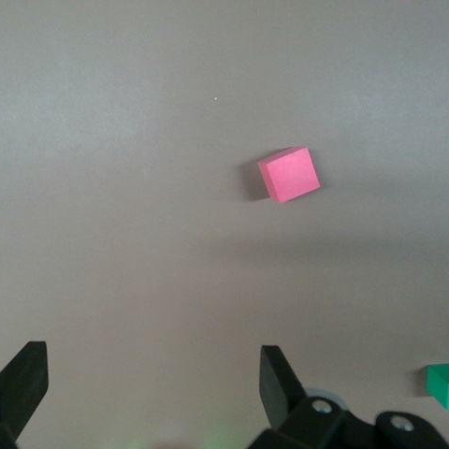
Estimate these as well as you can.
**Along the tool's pointing axis, how far past the tip is the red cube at [288, 174]?
[A] 14 cm
[B] 53 cm
[C] 22 cm
[D] 34 cm**
[D] 34 cm

**By how much, and which way, is the red cube at [288, 174] off to the side of the gripper?
[A] 16 cm to the right
[B] 16 cm to the left**
[A] 16 cm to the right

**What vertical offset, in the gripper frame, lies between the red cube at [288, 174] and the gripper's approach axis?
[A] 11 cm up
[B] 11 cm down**
[A] 11 cm up

